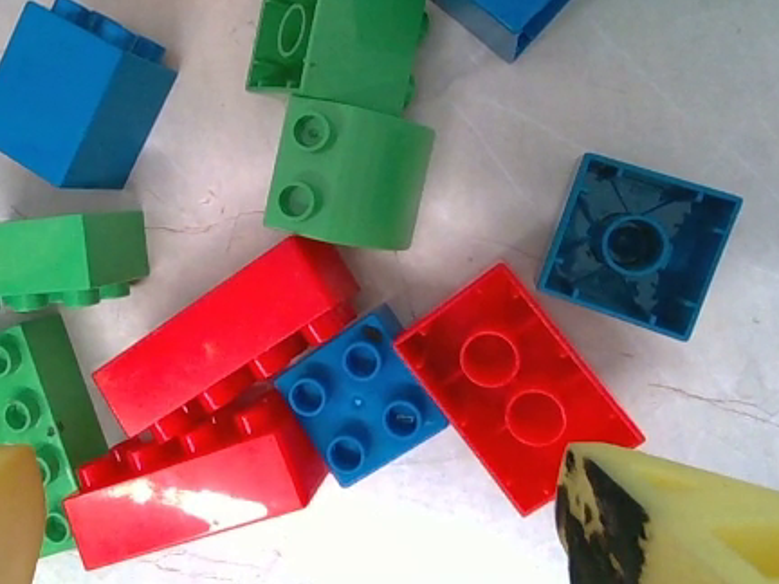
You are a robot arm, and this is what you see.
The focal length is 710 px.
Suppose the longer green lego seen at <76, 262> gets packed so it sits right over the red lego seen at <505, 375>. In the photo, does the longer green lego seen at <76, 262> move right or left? right
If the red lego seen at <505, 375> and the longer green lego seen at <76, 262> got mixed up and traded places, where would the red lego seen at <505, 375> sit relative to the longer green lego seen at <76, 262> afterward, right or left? left
